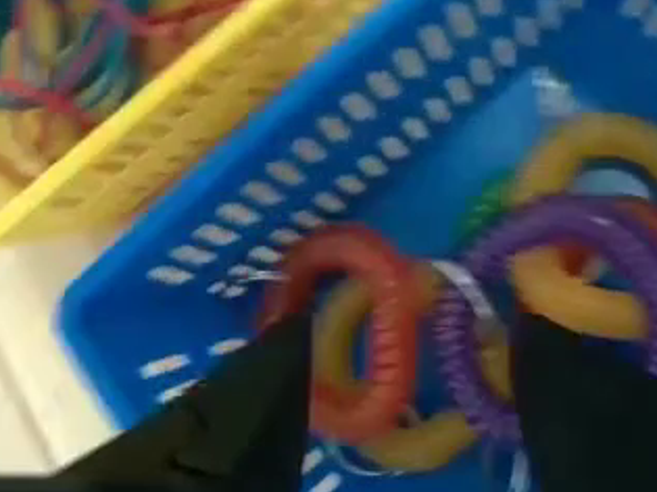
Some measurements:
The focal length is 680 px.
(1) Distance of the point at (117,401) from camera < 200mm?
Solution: yes
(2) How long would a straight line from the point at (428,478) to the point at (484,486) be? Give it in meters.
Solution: 0.014m
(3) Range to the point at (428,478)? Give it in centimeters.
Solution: 16.9cm
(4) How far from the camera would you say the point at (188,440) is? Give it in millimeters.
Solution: 66mm
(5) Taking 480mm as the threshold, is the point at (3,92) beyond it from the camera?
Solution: no
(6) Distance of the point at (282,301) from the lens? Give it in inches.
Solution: 6.9in
